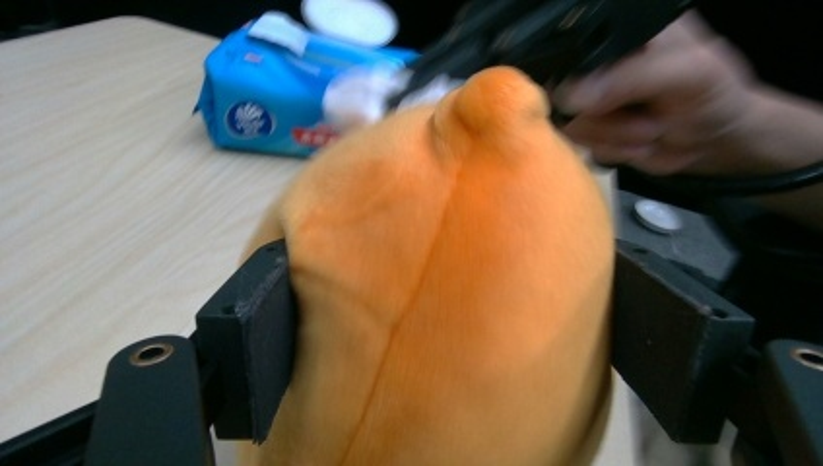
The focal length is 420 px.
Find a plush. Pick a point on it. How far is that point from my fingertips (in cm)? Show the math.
Where the fingertips would meet: at (447, 261), depth ≈ 11.4 cm
Plush: at (447, 282), depth ≈ 7.4 cm
Forward = object depth - fingertip depth = 7.4 - 11.4 = -4.0 cm
Right of the fingertips ≈ -0.3 cm
Down from the fingertips ≈ 0.1 cm
Straight-line distance = √(forward² + right² + down²) = √((-4.0)² + (-0.3)² + 0.1²) = 4.0 cm
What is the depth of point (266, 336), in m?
0.072
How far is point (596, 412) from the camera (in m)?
0.083
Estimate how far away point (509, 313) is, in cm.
7.2
